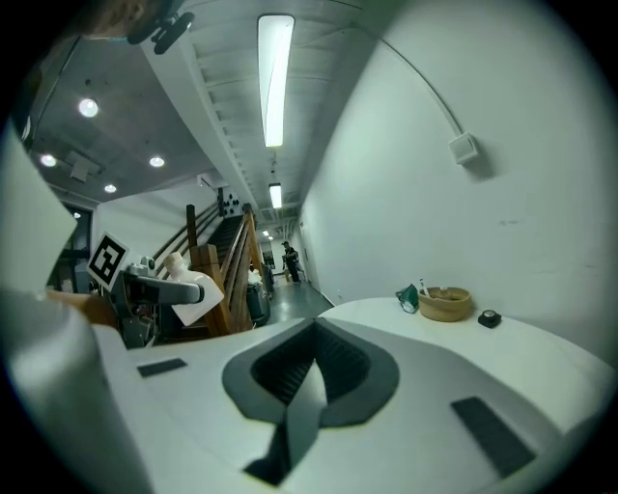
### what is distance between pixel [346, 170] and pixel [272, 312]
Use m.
Around 2.908 m, point to point.

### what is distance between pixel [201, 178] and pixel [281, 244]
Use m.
Around 4.151 m, point to point.

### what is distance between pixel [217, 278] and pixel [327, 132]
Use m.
Around 1.772 m, point to point.

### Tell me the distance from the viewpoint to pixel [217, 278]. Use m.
1.016 m or so.

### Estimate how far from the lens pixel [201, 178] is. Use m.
About 4.593 m.

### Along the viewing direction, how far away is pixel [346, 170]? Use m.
Roughly 1.212 m.

